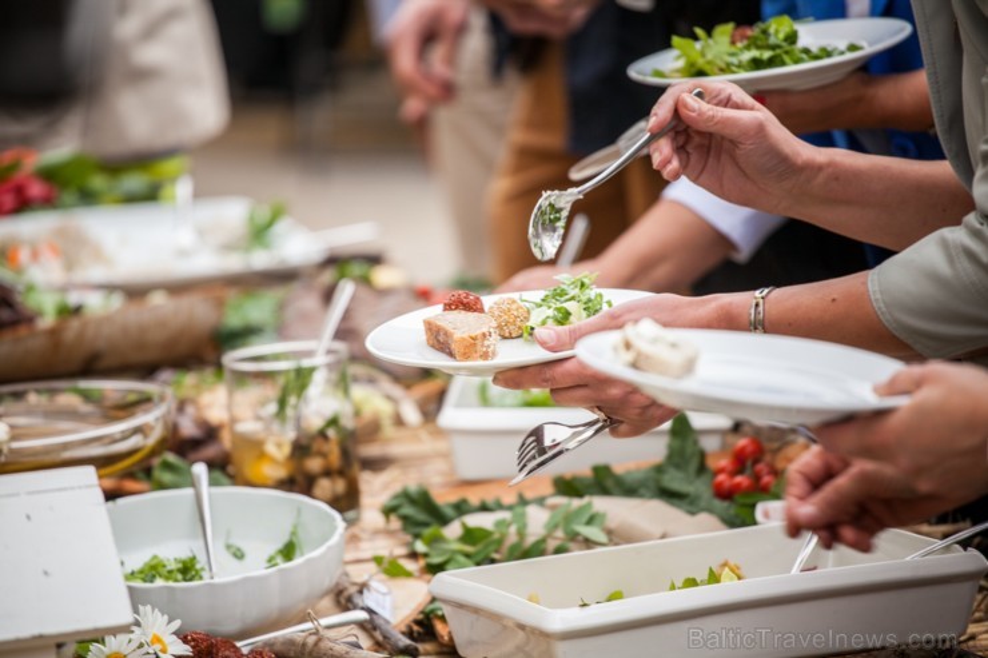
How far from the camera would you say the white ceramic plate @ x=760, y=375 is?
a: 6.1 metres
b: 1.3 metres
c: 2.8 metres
b

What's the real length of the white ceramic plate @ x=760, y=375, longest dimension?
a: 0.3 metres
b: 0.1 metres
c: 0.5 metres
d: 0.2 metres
d

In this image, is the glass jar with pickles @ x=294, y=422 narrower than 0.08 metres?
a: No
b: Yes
a

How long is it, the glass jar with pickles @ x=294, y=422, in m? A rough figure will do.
0.2 metres

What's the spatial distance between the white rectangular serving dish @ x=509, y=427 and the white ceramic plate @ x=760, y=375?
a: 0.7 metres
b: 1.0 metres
a

